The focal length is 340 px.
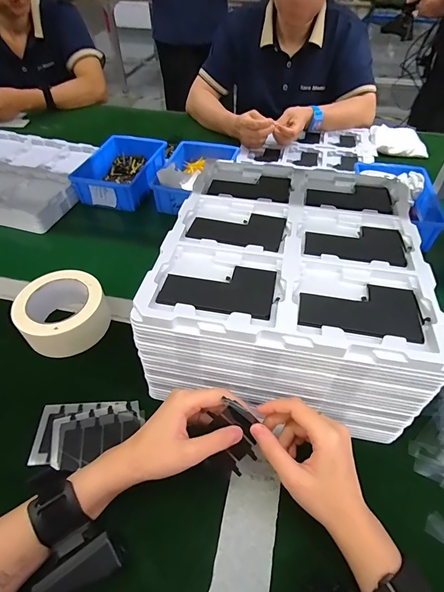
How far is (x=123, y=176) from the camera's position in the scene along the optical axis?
0.74 m

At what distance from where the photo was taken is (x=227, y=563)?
0.30 metres

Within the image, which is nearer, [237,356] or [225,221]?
[237,356]

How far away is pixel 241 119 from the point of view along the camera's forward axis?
0.79 m

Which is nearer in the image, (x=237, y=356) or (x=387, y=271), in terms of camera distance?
(x=237, y=356)

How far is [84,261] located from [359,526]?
0.60 m

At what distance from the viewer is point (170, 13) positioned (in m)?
1.43

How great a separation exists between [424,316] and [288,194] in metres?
0.22

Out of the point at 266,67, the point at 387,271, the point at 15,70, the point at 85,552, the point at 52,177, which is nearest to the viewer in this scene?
the point at 85,552

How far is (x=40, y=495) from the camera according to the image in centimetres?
27.9

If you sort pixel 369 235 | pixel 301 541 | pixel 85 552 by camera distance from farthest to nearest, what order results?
1. pixel 369 235
2. pixel 301 541
3. pixel 85 552

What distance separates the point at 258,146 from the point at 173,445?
27.56 inches

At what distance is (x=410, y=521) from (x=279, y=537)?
0.13 m

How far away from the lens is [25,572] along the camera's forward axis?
0.27m

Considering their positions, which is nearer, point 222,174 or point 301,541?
point 301,541

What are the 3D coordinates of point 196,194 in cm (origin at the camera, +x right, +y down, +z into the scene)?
(-3.2, -13.0, 43.7)

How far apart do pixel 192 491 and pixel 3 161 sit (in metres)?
0.77

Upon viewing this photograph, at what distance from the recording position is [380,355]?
0.909 ft

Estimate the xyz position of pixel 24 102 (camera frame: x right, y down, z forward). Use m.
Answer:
(-0.561, -0.549, 0.969)

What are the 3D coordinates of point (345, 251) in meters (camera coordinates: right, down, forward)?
(0.134, -0.048, 0.369)

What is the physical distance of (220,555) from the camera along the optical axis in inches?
11.99

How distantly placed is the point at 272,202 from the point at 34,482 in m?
0.38

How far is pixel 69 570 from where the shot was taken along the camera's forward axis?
268mm
